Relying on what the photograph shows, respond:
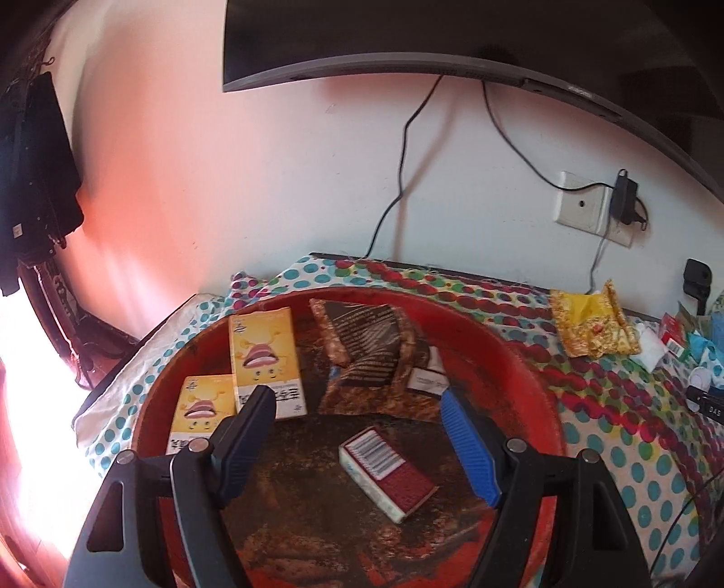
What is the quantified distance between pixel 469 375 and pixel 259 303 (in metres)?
0.23

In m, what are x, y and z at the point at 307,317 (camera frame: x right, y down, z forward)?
(-0.056, 0.006, 0.309)

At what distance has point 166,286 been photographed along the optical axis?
2.348 ft

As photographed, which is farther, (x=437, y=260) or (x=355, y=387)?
(x=437, y=260)

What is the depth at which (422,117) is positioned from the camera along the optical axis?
32.8 centimetres

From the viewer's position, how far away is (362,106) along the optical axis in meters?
0.34

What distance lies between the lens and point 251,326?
8.21 inches

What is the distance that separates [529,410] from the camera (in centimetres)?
19.1

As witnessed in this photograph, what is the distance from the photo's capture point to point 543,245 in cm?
37.2

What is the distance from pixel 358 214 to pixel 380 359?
32.6cm

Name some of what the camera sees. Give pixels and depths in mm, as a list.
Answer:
- red tray [494,371]: 243 mm

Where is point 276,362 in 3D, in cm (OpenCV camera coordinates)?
(-6.1, 3.7, 20.1)

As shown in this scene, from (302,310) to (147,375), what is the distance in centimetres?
38.6

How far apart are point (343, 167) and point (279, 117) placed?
0.502 ft

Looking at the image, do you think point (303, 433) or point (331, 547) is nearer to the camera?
point (331, 547)

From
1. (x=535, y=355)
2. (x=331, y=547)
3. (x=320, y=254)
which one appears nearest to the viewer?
(x=331, y=547)

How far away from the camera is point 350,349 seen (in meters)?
0.21

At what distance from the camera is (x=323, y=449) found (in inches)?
7.50
